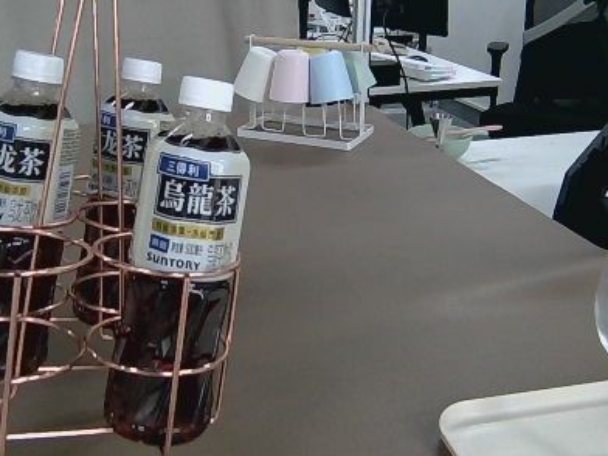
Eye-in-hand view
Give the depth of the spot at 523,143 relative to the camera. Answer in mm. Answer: Close to 1653 mm.
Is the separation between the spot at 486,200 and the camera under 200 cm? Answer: Yes
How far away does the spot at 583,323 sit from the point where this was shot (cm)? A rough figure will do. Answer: Roughly 72 cm from the viewpoint.
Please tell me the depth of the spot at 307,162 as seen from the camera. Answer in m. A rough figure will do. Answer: I'd say 1.19 m.
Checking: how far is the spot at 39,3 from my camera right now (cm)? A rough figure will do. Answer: 183 cm, roughly.
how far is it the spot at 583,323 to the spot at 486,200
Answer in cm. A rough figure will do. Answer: They're about 34 cm apart.
